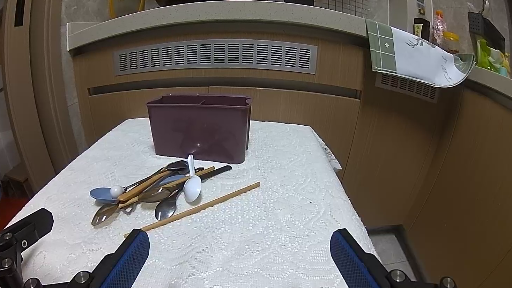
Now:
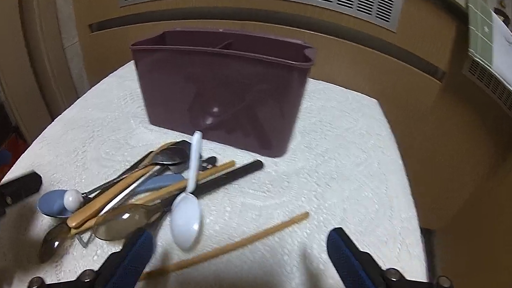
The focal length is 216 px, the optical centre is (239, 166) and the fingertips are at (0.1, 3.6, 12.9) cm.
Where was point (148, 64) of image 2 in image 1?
[158, 115]
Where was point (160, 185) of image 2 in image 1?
[174, 179]
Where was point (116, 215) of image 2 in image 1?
[150, 193]
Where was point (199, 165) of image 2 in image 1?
[194, 170]
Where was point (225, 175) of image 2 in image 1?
[210, 173]
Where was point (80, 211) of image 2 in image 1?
[125, 194]
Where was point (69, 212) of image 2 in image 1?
[115, 197]
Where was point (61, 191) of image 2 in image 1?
[106, 188]
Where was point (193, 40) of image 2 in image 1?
[180, 102]
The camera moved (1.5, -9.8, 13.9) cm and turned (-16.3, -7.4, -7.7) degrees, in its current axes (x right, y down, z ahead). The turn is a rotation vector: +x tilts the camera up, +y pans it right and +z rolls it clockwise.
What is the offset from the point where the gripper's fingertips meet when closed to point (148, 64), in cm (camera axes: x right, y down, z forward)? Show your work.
Match in image 1: (158, 115)
Lens distortion: too large to triangulate
Depth ≈ 18.8 cm
Right of the camera ≈ -9.3 cm
Down from the camera ≈ -10.3 cm
From the fingertips = (right, down, depth) − fingertips = (-9.3, -10.3, 18.8) − (0.1, 3.6, 12.9) = (-9.4, -13.9, 5.9) cm
If I closed now, would that point be between the fingertips? no
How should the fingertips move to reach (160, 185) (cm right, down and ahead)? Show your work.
Match in image 1: (174, 179)
Lens distortion: small
With the camera's turn undone = (174, 179) rotated by (16.3, 7.4, 7.7) degrees = (205, 110)
Disparity in y = 110 − 185 = -75 px
Pixels from centre = 110 − 166 = -56 px
Depth = (focal length × move down − pixels from centre × move ahead) ÷ disparity = (216 × (-9.8) − (-56) × 13.9) ÷ (-75) = (-2116.8 − (-778.4)) ÷ (-75) = -1338.4 ÷ (-75) = 17.8 cm
Right of the camera ≈ -6.9 cm
Down from the camera ≈ 1.7 cm
From the fingertips = (right, down, depth) − fingertips = (-6.9, 1.7, 17.8) − (0.1, 3.6, 12.9) = (-7.0, -1.9, 4.9) cm
If I closed now, would that point be between the fingertips? no
